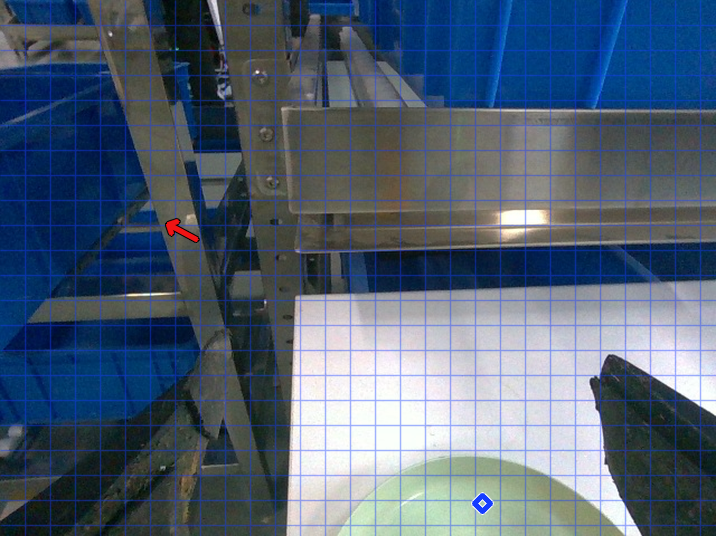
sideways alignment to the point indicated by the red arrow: 0.195 meters to the left.
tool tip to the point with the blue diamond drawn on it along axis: 0.087 meters.
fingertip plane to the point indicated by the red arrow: 0.315 meters.
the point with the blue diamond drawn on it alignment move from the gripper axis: 0.060 meters to the right and 0.185 meters down.
